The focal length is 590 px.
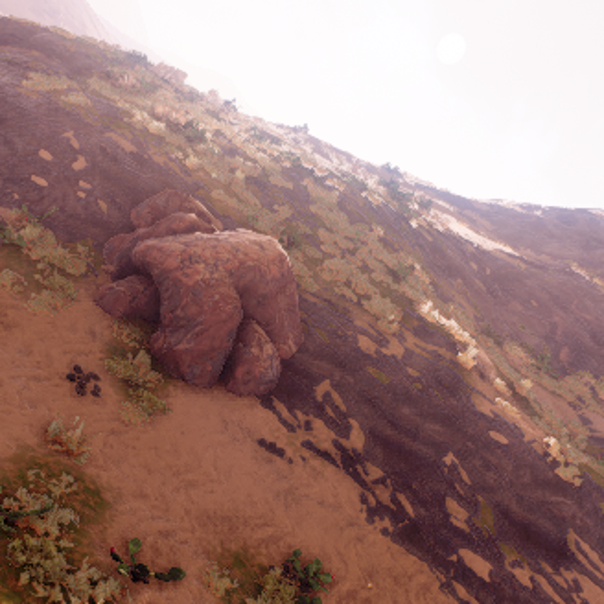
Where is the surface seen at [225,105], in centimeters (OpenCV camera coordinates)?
(-342, -819, 2637)

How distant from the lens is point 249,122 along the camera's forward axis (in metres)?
25.2

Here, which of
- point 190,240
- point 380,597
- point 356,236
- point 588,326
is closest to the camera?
point 380,597

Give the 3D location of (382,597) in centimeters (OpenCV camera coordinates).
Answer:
(122, 456, 869)

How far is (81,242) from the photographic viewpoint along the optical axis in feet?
41.7

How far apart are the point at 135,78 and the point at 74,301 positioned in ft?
48.8

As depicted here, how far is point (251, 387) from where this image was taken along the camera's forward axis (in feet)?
37.0

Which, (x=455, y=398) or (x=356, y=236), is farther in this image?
(x=356, y=236)

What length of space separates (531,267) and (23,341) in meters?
25.1

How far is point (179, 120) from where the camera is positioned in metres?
19.9

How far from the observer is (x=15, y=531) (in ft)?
16.0

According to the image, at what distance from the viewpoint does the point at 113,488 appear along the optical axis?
706 centimetres

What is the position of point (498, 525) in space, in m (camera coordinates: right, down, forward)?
(3.87, 4.50, 11.69)

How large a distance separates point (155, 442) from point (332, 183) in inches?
641

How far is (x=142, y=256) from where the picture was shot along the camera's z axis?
11.7 meters

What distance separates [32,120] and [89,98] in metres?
3.16

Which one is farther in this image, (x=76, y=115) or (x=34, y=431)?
(x=76, y=115)

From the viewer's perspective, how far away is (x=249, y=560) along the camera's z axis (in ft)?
24.7

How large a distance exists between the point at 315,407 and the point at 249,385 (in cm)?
156

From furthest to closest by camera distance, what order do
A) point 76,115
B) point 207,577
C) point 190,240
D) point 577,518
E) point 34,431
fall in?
point 76,115, point 577,518, point 190,240, point 34,431, point 207,577

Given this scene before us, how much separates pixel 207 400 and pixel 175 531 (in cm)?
358

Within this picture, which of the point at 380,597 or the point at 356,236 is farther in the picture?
the point at 356,236

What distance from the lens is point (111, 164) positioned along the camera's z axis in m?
15.4
